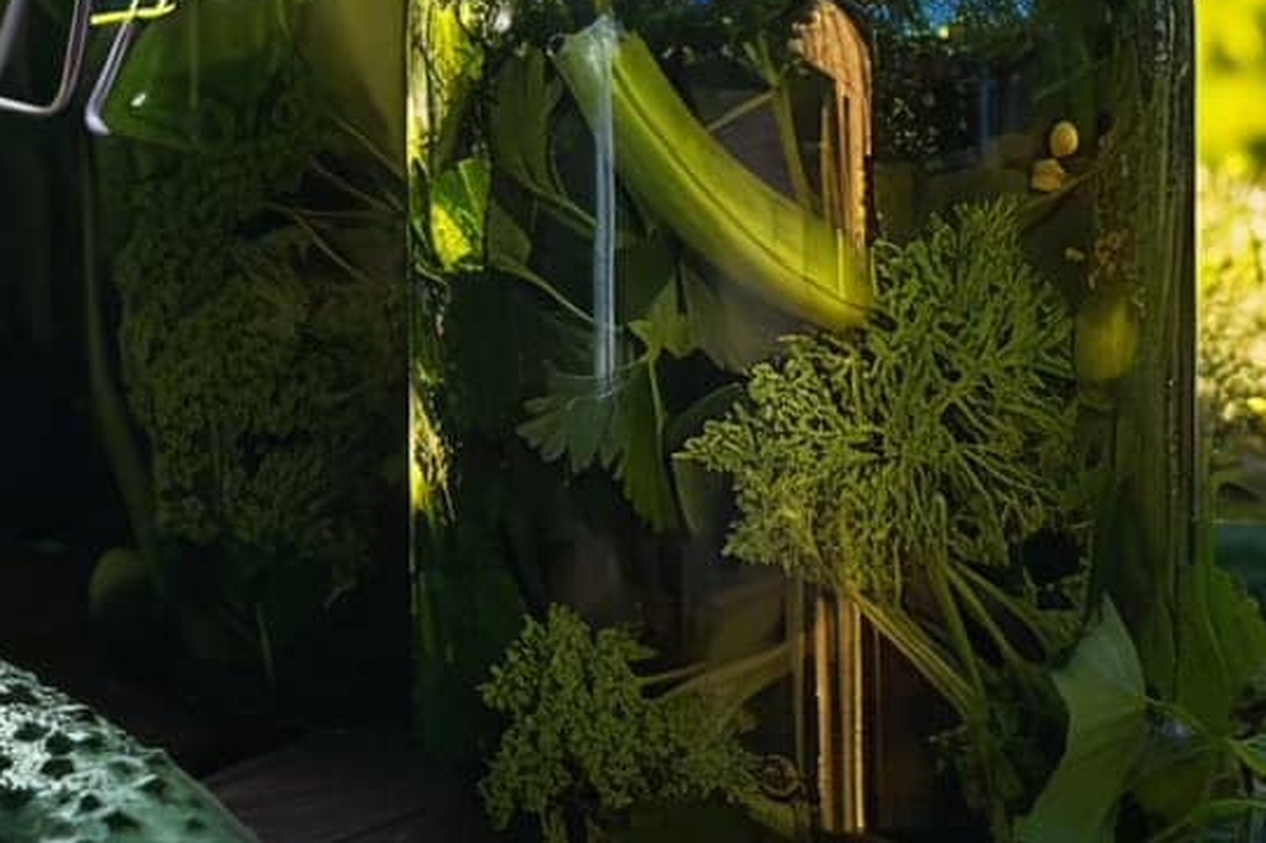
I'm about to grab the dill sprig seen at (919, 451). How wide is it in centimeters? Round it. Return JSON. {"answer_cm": 5}
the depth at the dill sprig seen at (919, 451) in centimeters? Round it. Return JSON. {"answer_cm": 74}
